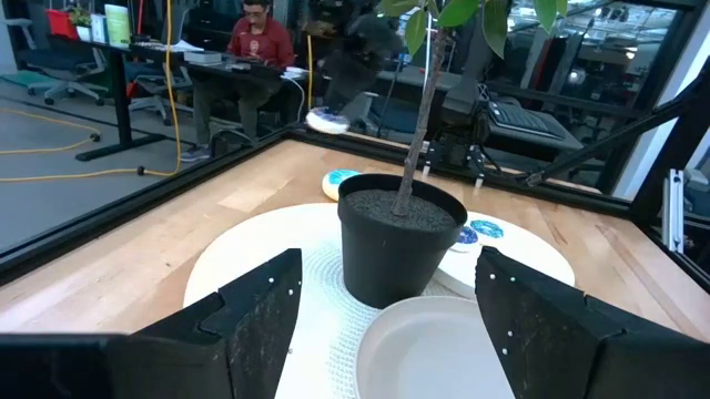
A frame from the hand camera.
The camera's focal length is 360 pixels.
To line the gripper up with the black pot at column 399, row 237, it needs to move 2.3 cm right.
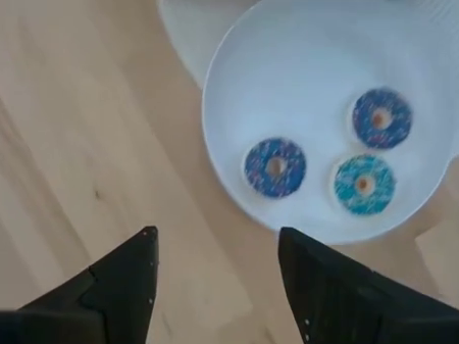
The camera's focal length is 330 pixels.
To line the gripper up with the round white plate at column 315, row 61, it needs to move 8.8 cm right.
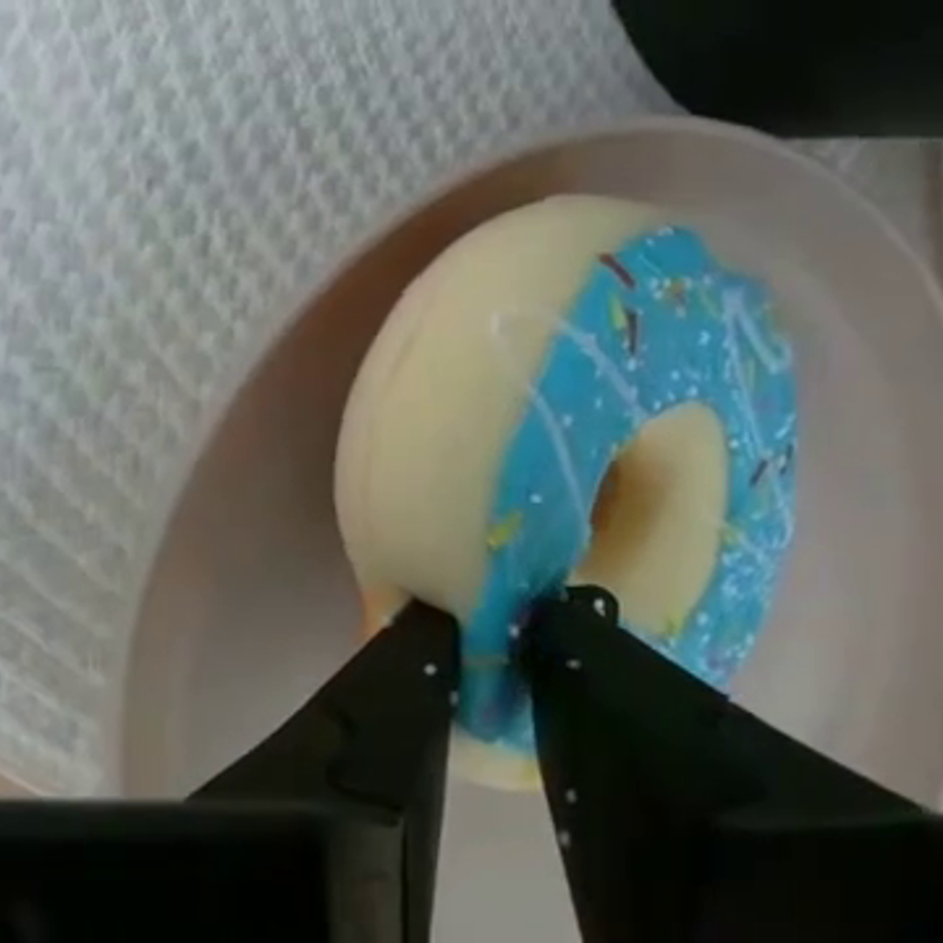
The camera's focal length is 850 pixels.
To line the gripper up with the grey plate at column 218, row 525, it needs to move 3.2 cm left.
